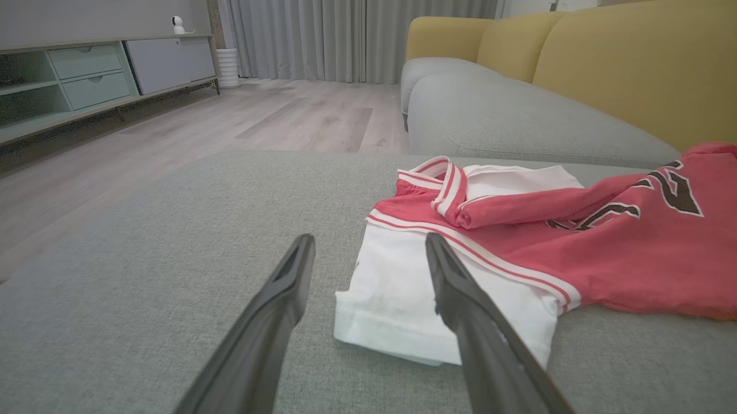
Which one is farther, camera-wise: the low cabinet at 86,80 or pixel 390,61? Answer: Pixel 390,61.
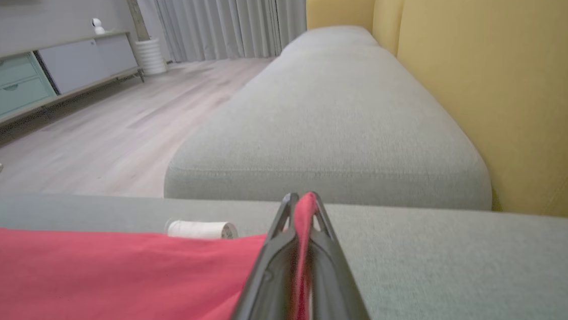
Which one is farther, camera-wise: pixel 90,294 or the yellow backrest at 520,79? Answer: The yellow backrest at 520,79.
